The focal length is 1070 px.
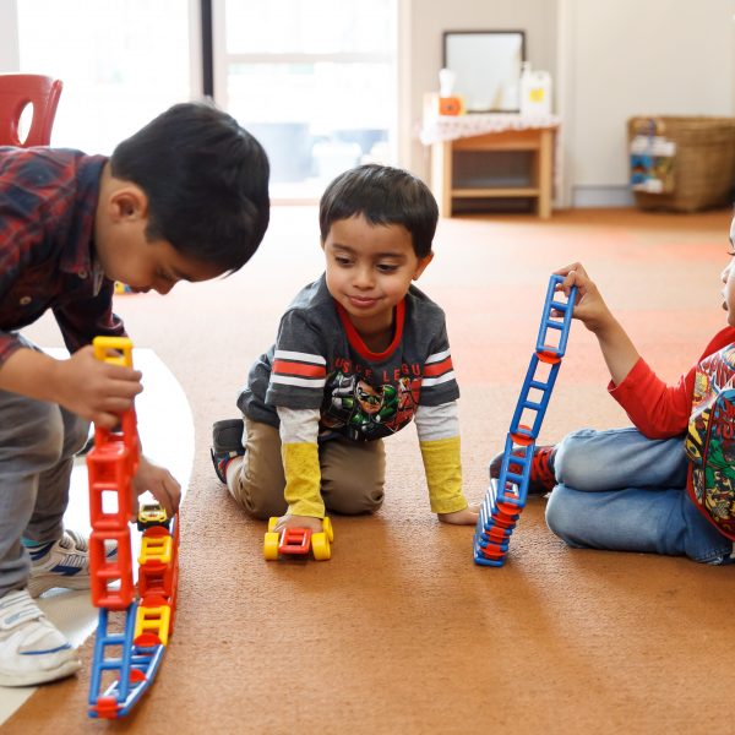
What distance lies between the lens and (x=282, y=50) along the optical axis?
16.5 ft

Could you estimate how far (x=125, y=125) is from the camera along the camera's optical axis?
16.9 feet

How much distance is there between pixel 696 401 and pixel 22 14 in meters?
4.50

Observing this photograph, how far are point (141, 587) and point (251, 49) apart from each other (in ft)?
14.1

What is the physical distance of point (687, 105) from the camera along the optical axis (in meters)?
4.94

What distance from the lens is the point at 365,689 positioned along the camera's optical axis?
95 cm

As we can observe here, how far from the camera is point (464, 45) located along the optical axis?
484 centimetres

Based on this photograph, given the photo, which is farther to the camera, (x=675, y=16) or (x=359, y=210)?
(x=675, y=16)

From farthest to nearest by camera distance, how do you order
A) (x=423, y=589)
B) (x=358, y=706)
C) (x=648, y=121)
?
(x=648, y=121)
(x=423, y=589)
(x=358, y=706)

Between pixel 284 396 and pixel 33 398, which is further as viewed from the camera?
pixel 284 396

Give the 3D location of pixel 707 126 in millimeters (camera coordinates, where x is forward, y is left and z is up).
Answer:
(4543, -1439, 1019)

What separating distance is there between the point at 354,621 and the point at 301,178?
437cm

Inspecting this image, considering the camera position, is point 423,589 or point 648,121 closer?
point 423,589

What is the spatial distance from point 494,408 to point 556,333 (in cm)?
68

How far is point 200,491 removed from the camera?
1469 millimetres

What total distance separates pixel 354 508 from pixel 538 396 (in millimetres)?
639

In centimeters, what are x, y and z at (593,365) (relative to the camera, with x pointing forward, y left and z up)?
(213, -45, 0)

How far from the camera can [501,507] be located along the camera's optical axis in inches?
47.4

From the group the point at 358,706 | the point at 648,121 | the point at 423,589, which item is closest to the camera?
the point at 358,706

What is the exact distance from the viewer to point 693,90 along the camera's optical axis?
16.1 feet

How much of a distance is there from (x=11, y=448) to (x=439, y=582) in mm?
479

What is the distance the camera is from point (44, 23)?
496 cm

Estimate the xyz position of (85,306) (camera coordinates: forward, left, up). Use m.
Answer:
(1.08, 0.28, 0.06)
